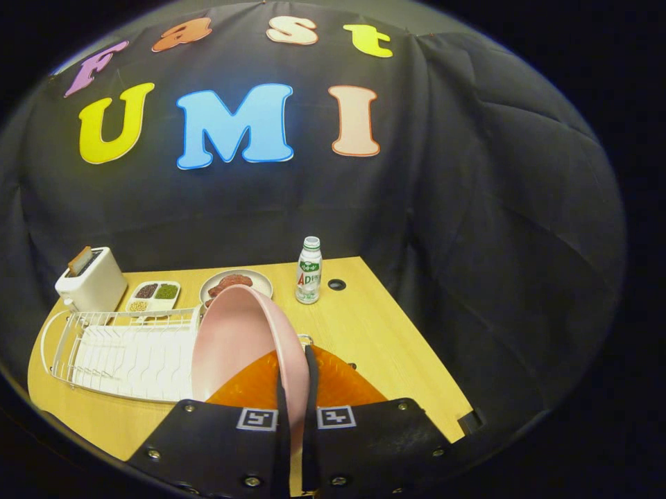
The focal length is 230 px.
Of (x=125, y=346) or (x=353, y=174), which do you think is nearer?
(x=125, y=346)

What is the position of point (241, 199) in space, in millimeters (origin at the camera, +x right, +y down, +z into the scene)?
(-271, -176, 635)

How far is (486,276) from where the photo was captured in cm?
60.8

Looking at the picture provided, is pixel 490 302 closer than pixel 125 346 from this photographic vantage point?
No

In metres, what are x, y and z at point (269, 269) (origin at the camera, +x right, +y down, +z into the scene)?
(-0.212, 0.079, 0.740)

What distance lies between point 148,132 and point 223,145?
0.262 metres

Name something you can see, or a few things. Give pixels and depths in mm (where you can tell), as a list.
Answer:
- white wire dish rack [126,353]
- white toaster [91,281]
- pink plate [236,339]: 201 mm
- wooden table [374,326]: 533 mm
- orange basket [340,382]: 91 mm
- small drink bottle [309,270]: 528 mm

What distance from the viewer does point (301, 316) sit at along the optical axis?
0.545m

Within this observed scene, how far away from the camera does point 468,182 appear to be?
24.79 inches

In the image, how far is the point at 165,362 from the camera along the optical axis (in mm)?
315

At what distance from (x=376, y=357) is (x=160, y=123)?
3.004 ft

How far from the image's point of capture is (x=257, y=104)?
1.649 ft

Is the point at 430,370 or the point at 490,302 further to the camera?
the point at 490,302

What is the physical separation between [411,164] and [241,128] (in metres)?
0.603

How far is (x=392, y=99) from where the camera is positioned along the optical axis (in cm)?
61.1

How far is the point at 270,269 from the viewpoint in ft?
2.445

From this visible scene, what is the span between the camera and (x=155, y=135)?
42.8cm

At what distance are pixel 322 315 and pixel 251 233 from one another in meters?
0.376
